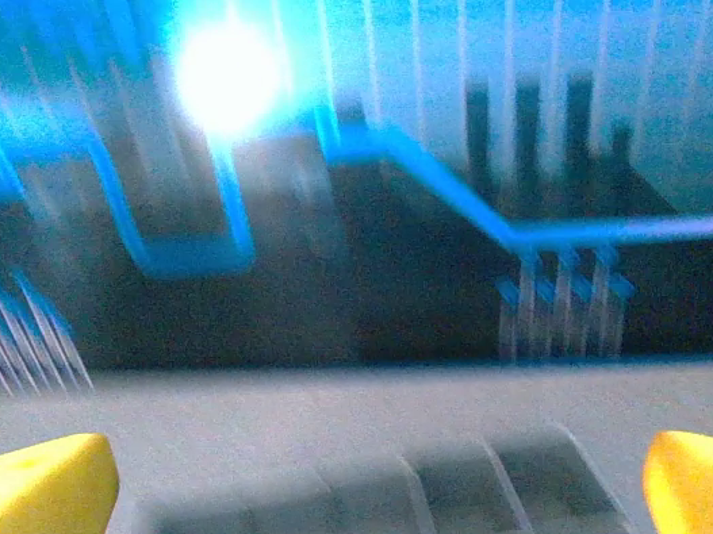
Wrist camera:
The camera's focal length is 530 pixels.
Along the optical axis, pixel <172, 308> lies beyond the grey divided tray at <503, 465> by 206 millimetres.
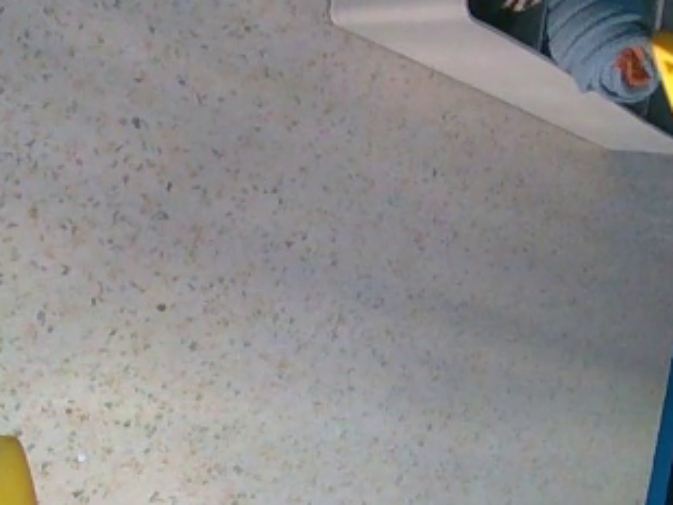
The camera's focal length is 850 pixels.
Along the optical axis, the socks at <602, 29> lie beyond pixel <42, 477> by 50 millimetres.
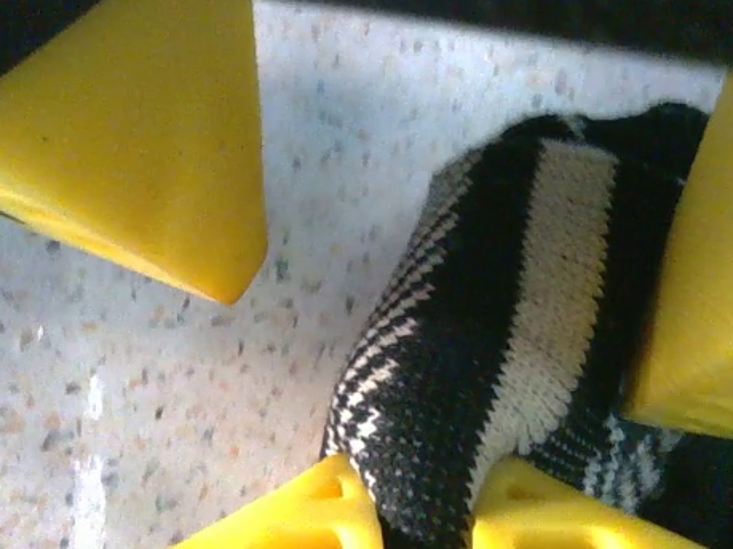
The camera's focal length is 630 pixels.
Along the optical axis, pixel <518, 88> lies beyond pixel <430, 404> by 82 millimetres.
